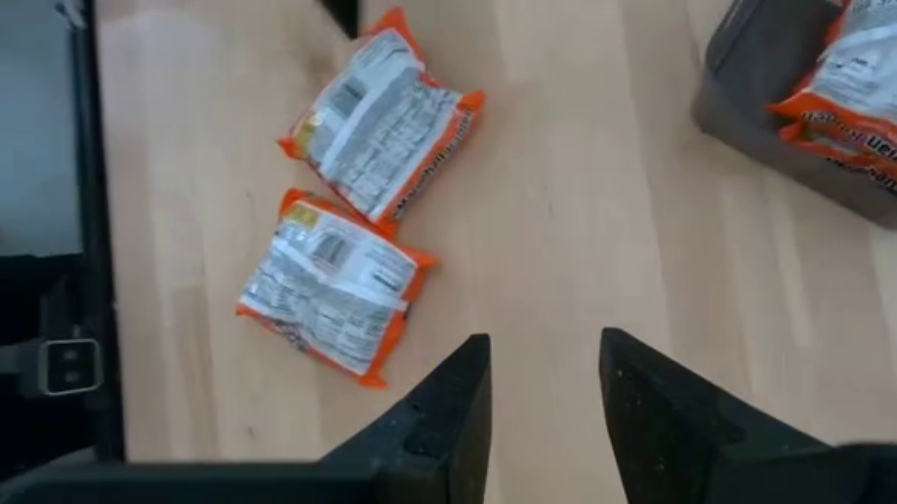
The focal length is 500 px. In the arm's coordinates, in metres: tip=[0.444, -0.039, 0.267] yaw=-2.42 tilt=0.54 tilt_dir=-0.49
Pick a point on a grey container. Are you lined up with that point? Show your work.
Grey container: at (740, 93)
Going straight down, the gripper lands at: (583, 351)
Offset right in the picture ≈ 0.117 m
Offset up in the picture ≈ 0.181 m
Picture right, in the arm's axes = (cos(yaw), sin(yaw)) = (cos(-2.42), sin(-2.42)) = (-0.751, -0.661)
Picture up, in the arm's axes = (-sin(yaw), cos(yaw)) = (0.661, -0.751)
Move = offset right × picture right + offset up × picture up = 0.117 × (-0.751, -0.661) + 0.181 × (0.661, -0.751) = (0.032, -0.213) m
New position = tip + move = (0.444, -0.039) + (0.032, -0.213) = (0.476, -0.252) m
Distance to move = √(0.032² + (-0.213)²) = 0.215 m
Lined up (within 0.02 m)? 0.215 ≥ 0.02, so no
